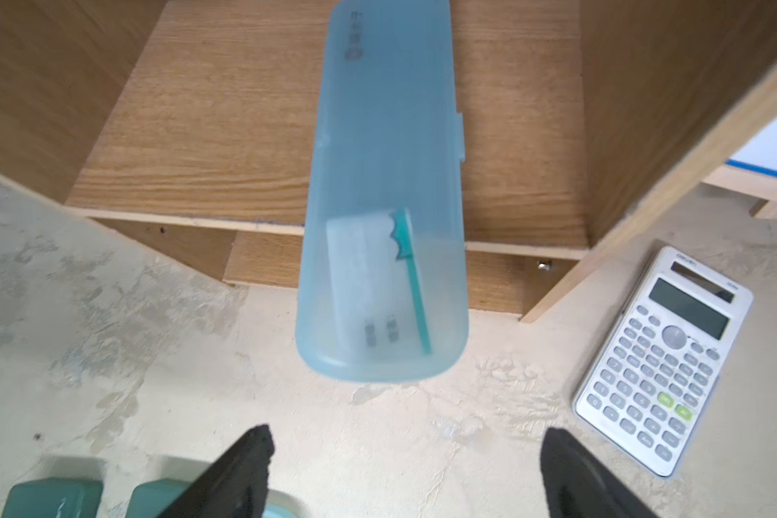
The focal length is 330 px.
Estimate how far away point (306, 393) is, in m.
0.320
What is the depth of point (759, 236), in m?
0.317
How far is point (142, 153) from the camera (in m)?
0.210
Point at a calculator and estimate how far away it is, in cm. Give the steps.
Location: (654, 373)
Edge pixels: (618, 444), (712, 270)
Apparent size = √((712 - 618)² + (444 - 270)²) = 198 px
Actual size ≈ 17.0 cm
Depth = focal length · actual size / apparent size = 330 · 17.0 / 198 = 28.3 cm
